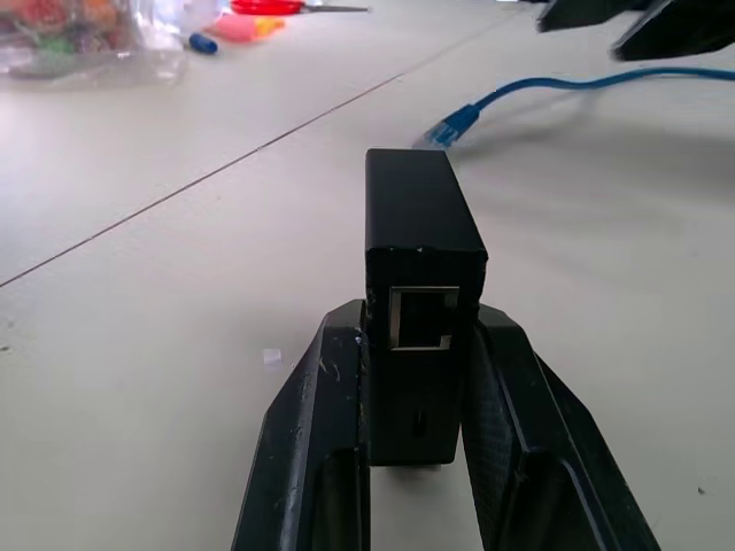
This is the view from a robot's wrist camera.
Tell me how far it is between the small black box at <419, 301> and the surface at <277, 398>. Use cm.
2.8
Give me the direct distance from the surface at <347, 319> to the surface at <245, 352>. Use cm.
6.1
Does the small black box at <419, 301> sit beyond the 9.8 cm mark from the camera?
no
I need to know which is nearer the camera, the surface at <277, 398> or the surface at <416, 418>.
surface at <277, 398>
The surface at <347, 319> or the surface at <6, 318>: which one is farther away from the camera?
surface at <6, 318>
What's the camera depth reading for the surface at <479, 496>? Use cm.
7.4
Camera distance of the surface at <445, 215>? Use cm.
8.0
